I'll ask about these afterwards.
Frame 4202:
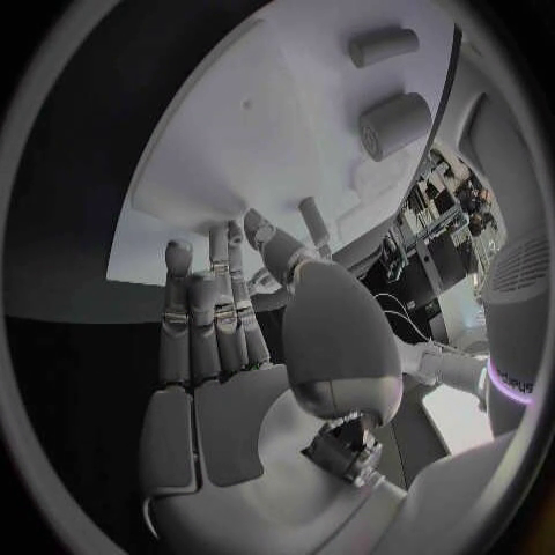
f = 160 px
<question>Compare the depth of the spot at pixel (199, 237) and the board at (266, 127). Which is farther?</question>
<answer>spot at pixel (199, 237)</answer>
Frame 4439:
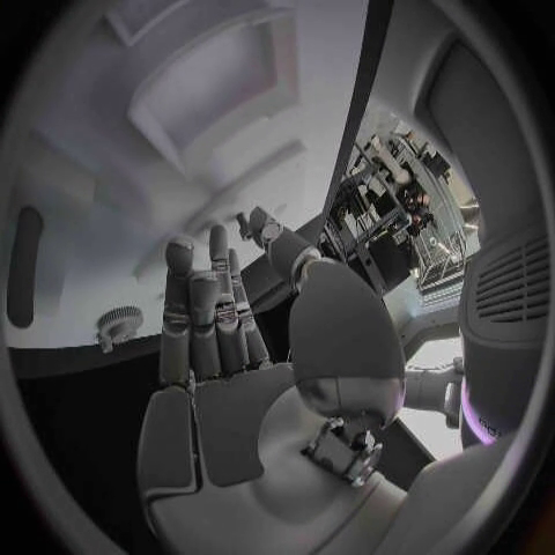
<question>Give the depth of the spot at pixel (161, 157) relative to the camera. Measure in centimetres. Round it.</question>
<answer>6</answer>
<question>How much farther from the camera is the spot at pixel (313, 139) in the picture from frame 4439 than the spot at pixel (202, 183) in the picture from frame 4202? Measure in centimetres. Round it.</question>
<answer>2</answer>
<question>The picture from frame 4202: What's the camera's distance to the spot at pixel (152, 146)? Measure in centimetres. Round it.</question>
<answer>6</answer>
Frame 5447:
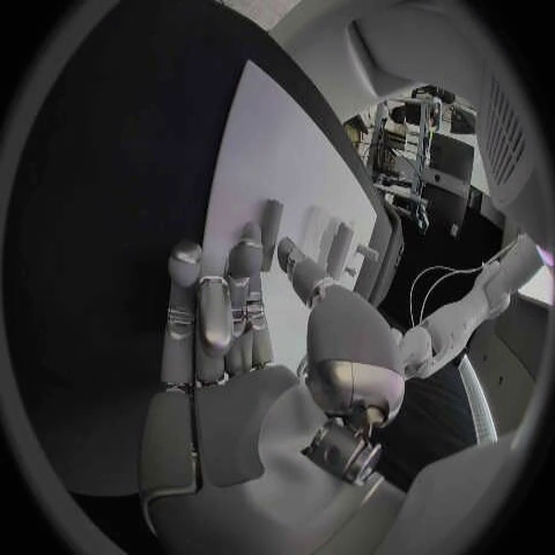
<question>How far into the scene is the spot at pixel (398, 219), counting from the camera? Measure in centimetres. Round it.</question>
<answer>75</answer>
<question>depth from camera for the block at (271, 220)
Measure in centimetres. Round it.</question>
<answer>12</answer>
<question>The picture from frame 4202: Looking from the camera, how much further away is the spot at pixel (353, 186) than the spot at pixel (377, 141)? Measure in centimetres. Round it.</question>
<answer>8</answer>
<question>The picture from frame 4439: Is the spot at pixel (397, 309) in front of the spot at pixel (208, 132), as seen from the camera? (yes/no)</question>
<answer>no</answer>
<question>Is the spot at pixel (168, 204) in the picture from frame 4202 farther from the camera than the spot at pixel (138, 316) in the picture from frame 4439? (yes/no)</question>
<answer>no</answer>
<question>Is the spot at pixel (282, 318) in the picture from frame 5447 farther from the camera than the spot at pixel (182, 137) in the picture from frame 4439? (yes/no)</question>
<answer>yes</answer>
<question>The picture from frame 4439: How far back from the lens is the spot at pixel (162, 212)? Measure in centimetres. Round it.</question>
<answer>9</answer>
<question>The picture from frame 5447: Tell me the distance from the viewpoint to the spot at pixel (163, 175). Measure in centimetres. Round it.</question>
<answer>7</answer>
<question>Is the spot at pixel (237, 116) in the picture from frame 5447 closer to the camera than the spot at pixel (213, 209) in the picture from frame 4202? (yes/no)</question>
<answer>yes</answer>
